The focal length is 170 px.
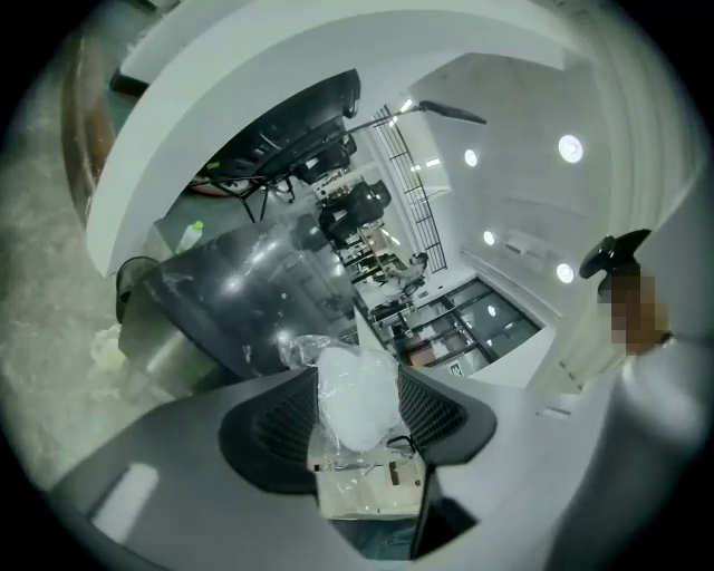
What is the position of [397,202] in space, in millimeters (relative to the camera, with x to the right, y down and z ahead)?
(1516, -2937, 5611)

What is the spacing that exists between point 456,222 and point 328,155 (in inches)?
250.12

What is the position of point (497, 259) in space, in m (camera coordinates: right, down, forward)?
(5.306, -0.923, 5.192)

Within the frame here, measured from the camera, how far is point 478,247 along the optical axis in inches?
236.18

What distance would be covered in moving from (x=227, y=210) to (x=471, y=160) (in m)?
6.040

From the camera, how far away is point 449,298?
603.5 cm

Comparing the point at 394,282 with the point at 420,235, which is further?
the point at 420,235

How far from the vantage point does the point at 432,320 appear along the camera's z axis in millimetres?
5736

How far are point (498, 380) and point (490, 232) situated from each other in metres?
4.819

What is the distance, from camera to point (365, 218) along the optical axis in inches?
69.68

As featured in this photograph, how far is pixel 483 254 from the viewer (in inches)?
229.20

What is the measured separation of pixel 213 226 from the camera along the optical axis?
2.329 ft

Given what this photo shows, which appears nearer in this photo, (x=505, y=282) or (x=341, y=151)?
(x=341, y=151)

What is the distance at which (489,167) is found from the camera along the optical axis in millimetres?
3753

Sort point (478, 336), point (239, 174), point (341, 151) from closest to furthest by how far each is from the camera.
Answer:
1. point (239, 174)
2. point (341, 151)
3. point (478, 336)

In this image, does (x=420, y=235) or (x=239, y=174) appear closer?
(x=239, y=174)

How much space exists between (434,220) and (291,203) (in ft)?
18.776

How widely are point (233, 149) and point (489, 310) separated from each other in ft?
22.785

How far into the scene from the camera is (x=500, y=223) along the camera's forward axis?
4470mm

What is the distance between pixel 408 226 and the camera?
6066 mm

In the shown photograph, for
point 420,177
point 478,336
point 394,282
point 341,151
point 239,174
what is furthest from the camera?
point 420,177

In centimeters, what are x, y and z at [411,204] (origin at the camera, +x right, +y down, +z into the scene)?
(207.1, -296.2, 576.9)

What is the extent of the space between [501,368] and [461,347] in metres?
1.470
